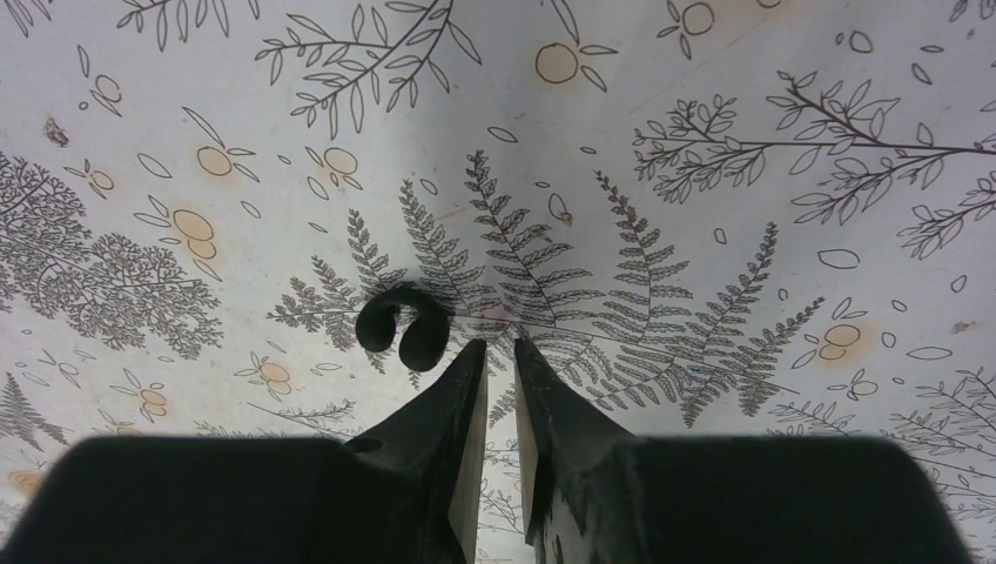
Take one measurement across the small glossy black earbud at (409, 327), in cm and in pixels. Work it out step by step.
Physical size ≈ 2.6 cm
Opposite edges: (364, 308), (446, 343)
Size in the image = √((446 − 364)² + (343 − 308)²) = 89 px
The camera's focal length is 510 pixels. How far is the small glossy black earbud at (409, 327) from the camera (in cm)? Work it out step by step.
Distance = focal length × physical size ÷ size in the image = 510 × 2.6 ÷ 89 = 14.9 cm
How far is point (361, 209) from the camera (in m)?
0.13
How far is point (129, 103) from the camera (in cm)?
12.0
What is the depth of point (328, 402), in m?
0.18
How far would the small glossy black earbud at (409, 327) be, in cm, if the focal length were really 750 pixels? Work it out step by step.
Distance = focal length × physical size ÷ size in the image = 750 × 2.6 ÷ 89 = 21.9 cm
